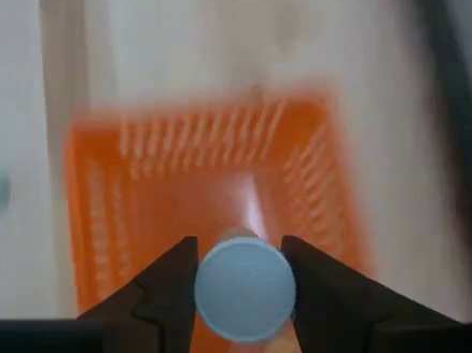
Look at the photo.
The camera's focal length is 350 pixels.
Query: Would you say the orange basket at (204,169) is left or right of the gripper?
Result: left
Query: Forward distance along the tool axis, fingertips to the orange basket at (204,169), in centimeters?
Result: 9.2 centimeters
